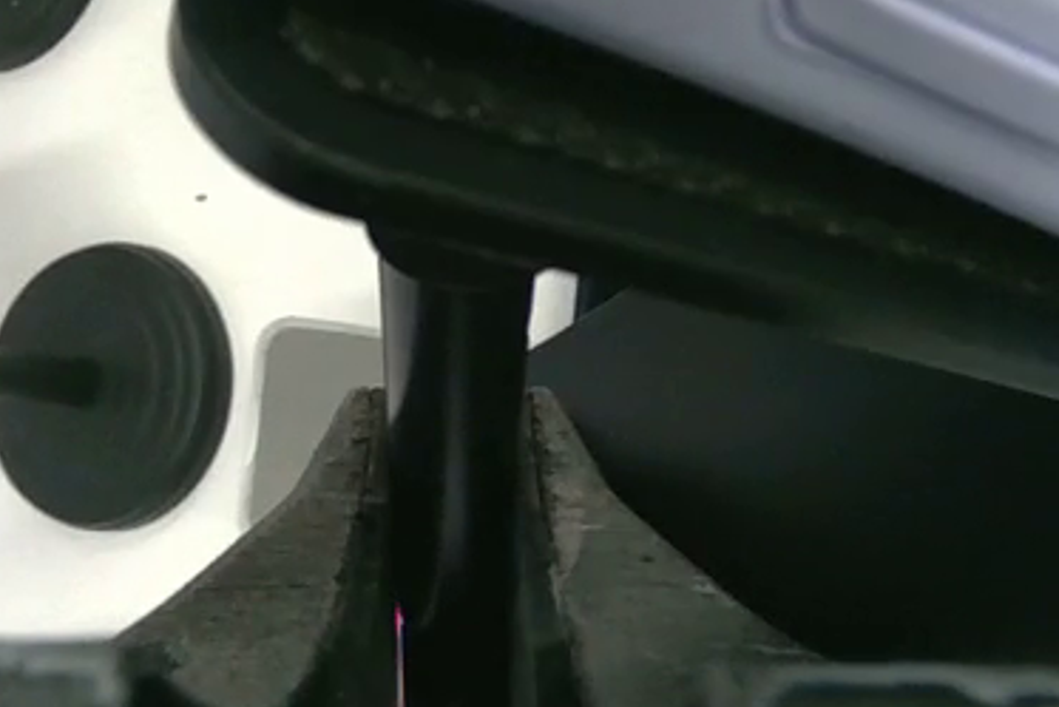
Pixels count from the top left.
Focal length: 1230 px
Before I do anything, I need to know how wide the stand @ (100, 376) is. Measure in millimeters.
110 mm
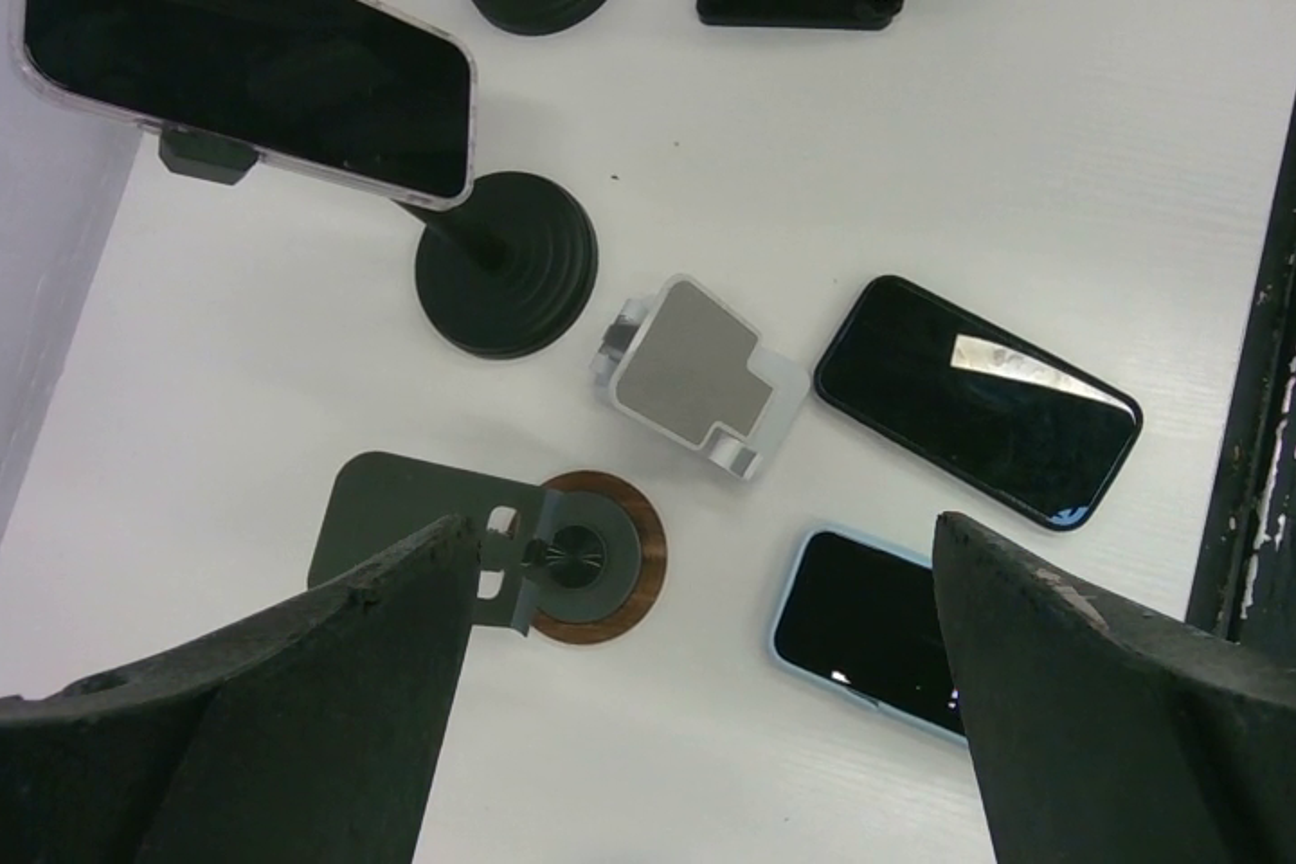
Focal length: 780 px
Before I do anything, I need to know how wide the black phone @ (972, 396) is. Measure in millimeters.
75 mm
